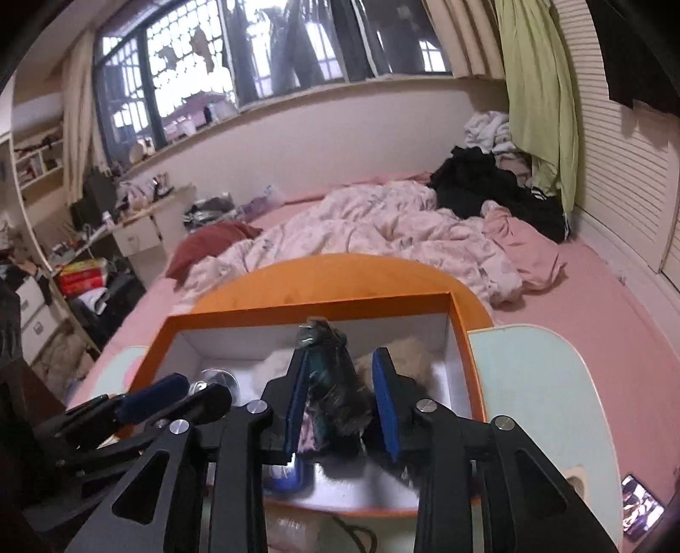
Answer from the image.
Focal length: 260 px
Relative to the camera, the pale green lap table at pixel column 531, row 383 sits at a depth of 153 mm.
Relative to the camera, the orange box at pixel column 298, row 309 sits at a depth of 181 mm.
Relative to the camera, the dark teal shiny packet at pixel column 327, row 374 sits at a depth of 117 mm.
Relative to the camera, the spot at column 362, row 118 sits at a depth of 1062 mm.
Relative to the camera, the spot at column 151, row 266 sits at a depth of 1199 mm.
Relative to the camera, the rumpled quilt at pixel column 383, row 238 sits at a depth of 626 mm.
